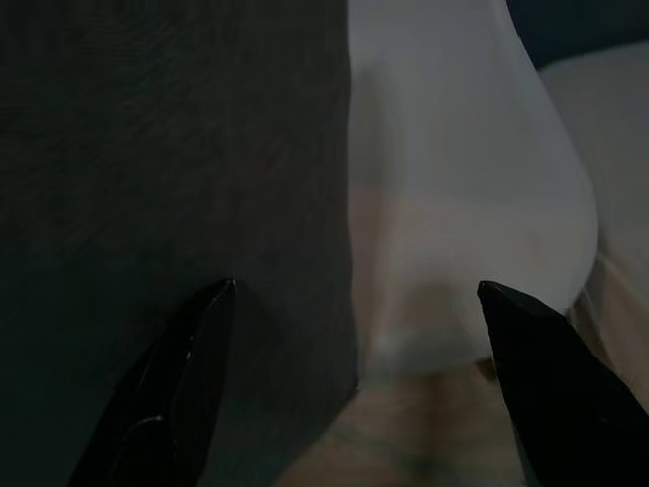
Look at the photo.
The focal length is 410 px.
In this image, the depth of the pillow at (162, 183) is roughly 3.7 inches.
In this image, the depth of the point at (103, 97) is roughly 3.2 inches.
In this image, the depth of the point at (102, 86) is roughly 3.2 inches.
In this image, the depth of the point at (263, 218) is roughly 4.9 inches.
In this image, the depth of the point at (553, 228) is roughly 12.2 inches.
